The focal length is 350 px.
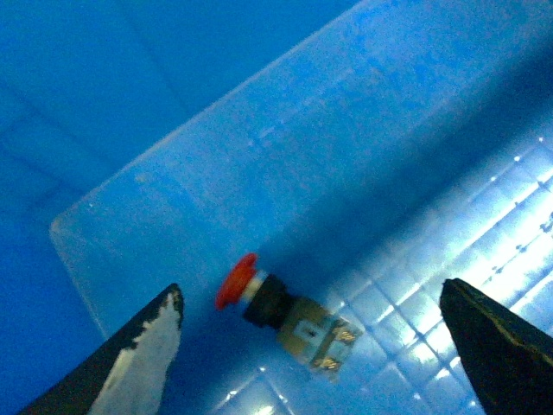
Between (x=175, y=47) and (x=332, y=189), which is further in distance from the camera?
(x=332, y=189)

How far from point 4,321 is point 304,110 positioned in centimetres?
21.3

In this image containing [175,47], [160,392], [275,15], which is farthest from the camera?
[275,15]

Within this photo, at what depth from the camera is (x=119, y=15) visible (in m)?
0.17

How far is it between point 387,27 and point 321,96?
0.255ft

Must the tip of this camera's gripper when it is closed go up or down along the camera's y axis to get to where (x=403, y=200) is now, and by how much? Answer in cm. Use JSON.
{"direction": "up", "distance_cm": 3.4}

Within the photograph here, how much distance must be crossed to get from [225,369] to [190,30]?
0.652ft

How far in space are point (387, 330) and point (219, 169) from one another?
0.15 metres

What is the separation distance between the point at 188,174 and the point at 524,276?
227mm

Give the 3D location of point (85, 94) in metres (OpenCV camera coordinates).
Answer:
(-0.107, -0.066, 0.187)

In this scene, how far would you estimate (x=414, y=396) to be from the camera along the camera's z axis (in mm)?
204

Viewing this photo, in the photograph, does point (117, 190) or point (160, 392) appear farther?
point (117, 190)

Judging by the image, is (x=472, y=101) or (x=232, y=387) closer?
(x=232, y=387)

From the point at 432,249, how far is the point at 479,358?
148mm

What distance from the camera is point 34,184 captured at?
0.21 m

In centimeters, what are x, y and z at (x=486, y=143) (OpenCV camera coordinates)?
(13.7, -5.2, 24.0)

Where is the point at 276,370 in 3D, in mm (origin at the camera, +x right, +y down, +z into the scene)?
(-6, 92, 212)

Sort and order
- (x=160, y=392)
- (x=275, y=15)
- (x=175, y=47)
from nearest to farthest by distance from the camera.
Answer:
1. (x=160, y=392)
2. (x=175, y=47)
3. (x=275, y=15)

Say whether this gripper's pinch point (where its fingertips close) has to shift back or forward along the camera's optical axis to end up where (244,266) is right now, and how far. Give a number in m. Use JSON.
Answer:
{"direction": "forward", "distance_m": 0.092}

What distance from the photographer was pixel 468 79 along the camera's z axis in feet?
0.83

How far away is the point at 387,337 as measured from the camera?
213mm

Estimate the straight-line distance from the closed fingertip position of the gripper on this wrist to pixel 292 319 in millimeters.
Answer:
87

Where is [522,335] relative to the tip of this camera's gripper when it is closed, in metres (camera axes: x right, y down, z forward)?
(0.041, 0.002, -0.026)

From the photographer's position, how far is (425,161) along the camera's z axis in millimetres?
238

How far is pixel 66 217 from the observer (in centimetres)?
24.0

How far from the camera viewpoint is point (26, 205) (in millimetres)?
218

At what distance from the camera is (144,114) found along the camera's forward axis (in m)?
0.22
